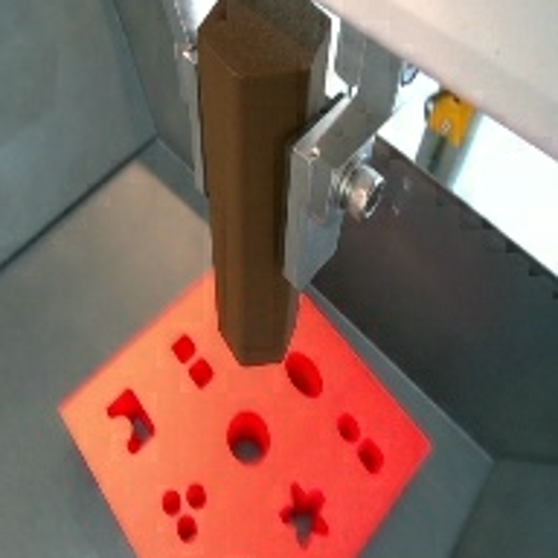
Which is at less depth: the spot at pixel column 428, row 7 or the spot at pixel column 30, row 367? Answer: the spot at pixel column 428, row 7
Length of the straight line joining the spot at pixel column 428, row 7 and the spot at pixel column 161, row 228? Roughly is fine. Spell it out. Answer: forty-nine centimetres
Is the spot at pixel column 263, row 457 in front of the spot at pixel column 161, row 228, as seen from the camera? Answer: yes
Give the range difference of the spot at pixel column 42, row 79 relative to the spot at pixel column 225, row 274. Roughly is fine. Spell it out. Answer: thirty-six centimetres
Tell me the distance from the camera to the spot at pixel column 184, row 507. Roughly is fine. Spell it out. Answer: thirty-five centimetres
